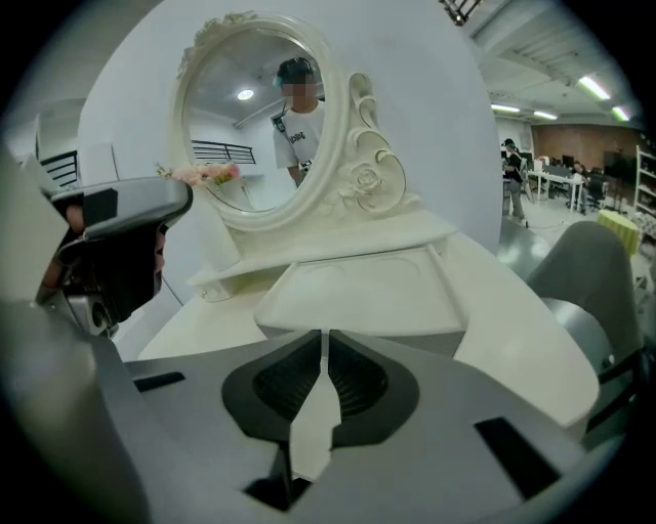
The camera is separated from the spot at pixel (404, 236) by 243 mm.
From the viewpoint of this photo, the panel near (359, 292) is 189 mm away.
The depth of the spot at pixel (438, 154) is 271 mm.
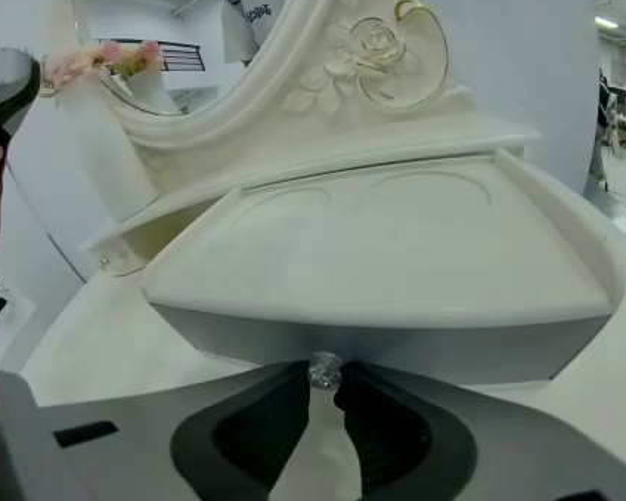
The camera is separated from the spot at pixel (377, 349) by 100 mm.
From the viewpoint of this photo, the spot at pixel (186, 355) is 180 mm away.
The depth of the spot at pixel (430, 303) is 70 mm.
